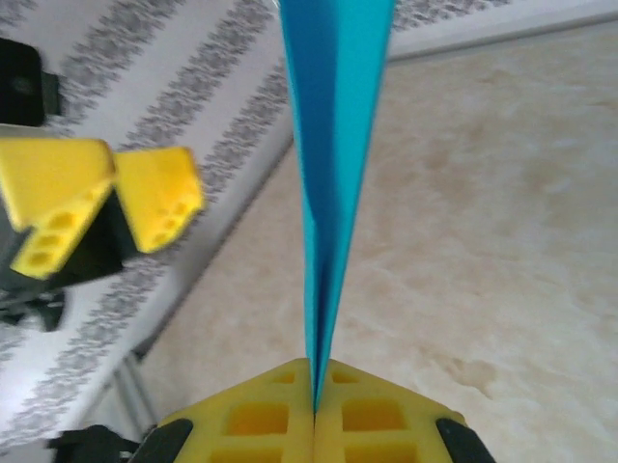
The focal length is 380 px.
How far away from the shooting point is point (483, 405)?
12.30 inches

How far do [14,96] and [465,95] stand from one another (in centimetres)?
51.5

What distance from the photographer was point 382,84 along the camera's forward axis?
2.234 ft

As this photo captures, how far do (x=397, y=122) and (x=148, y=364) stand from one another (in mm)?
592

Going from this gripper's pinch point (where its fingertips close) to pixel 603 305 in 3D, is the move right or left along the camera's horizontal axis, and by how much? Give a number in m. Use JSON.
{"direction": "right", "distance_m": 0.232}

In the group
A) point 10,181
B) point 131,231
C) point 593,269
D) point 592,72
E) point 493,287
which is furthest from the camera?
point 592,72

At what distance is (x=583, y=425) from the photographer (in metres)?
0.267

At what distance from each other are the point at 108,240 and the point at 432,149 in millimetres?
428

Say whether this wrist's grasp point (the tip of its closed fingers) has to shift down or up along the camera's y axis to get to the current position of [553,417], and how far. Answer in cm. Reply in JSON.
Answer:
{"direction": "down", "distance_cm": 10.0}

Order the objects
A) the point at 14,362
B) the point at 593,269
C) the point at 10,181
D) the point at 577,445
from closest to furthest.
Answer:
the point at 10,181
the point at 577,445
the point at 593,269
the point at 14,362

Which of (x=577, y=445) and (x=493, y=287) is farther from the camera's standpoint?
(x=493, y=287)

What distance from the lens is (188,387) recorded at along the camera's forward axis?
0.565 meters

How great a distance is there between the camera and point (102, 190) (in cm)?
14.1

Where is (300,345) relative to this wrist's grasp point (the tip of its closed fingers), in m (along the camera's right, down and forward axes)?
(-0.011, 0.101, 0.378)

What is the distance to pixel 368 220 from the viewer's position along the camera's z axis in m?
0.517

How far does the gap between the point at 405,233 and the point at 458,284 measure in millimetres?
100

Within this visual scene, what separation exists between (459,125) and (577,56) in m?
0.147

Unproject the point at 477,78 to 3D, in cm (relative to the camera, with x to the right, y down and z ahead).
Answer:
(23.7, -22.2, 53.1)

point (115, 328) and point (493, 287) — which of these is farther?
point (115, 328)

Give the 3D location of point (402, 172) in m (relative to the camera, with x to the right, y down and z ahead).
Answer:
(0.129, -0.088, 0.525)

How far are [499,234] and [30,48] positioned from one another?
15.78 inches

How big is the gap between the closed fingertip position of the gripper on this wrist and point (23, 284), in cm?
13.3

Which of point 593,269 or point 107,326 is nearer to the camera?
point 593,269

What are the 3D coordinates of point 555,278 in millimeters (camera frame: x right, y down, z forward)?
(216, 37, 330)

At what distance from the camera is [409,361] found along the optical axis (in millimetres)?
373

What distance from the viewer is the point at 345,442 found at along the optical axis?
58 millimetres

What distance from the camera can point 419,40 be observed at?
65.0 centimetres
